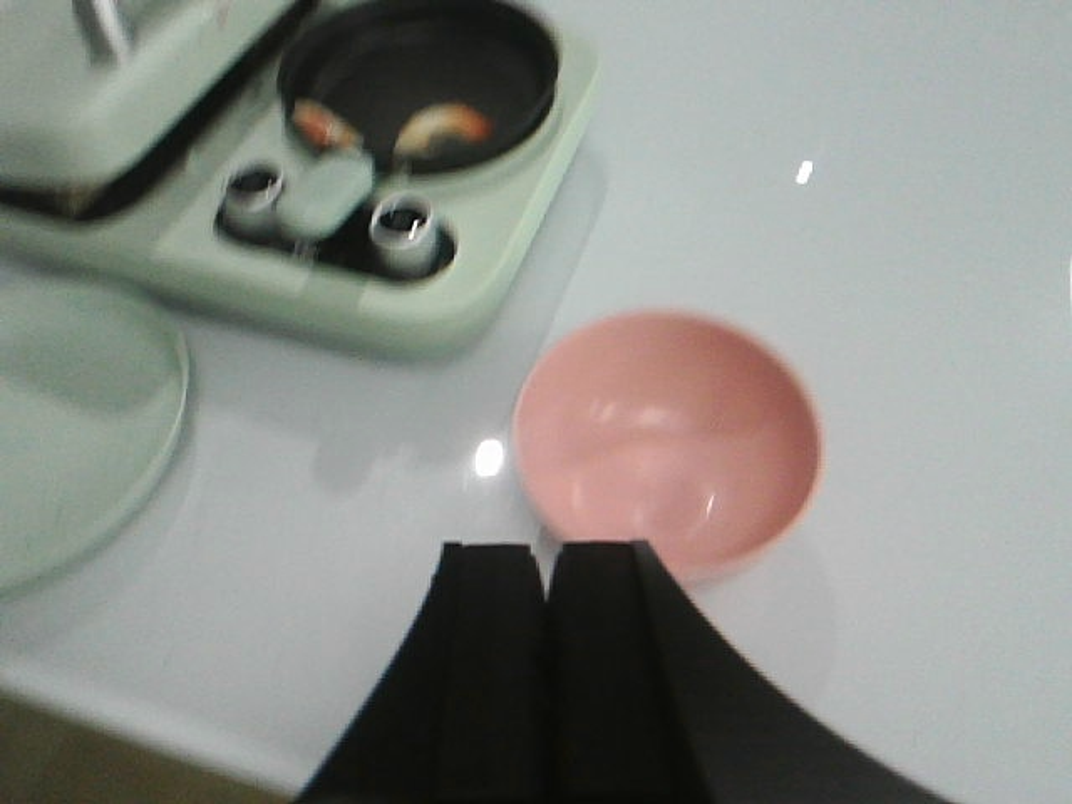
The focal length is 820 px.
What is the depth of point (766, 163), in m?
0.569
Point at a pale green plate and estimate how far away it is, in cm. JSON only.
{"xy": [94, 364], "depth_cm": 46.1}
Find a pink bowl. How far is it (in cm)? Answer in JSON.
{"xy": [664, 431], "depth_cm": 40.9}
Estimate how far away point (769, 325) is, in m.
0.477
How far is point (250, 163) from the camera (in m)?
0.476
